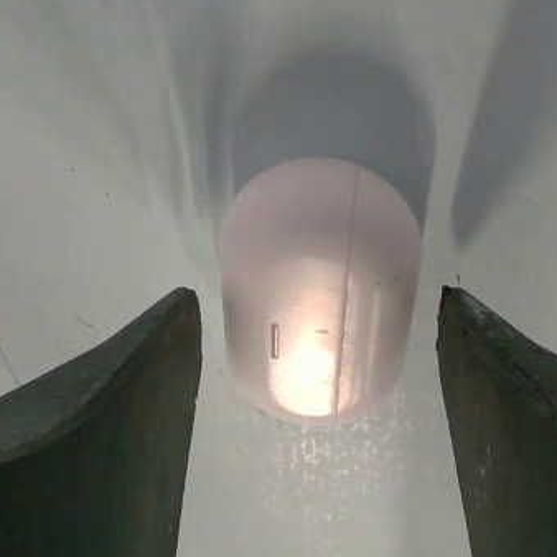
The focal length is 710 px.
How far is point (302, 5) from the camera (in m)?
0.12
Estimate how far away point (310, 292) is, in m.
0.11
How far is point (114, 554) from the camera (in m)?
0.09
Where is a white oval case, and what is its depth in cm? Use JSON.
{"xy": [322, 277], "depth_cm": 11.2}
